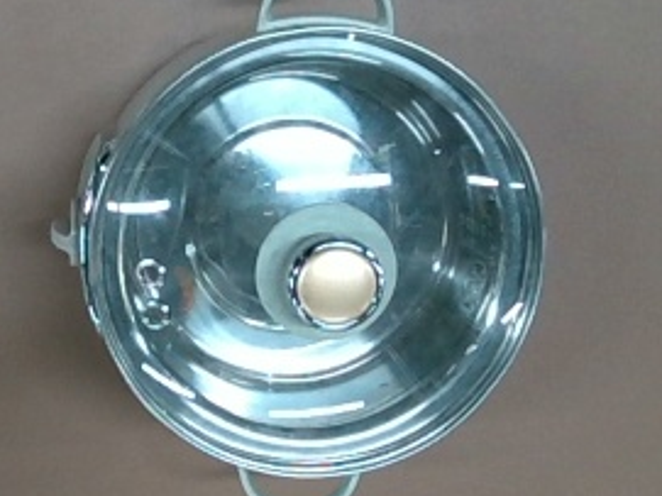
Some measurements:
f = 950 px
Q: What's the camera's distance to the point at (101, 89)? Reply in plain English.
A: Around 58.7 cm.
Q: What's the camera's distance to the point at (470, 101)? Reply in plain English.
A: Around 52.1 cm.
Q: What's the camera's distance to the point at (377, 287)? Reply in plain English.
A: Around 45.7 cm.
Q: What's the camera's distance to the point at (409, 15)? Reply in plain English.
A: Around 61.2 cm.
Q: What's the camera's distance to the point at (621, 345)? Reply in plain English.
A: Around 68.1 cm.
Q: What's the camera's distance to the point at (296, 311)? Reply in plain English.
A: Around 45.8 cm.
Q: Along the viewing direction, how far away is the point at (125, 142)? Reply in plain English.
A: It's 49.4 cm away.
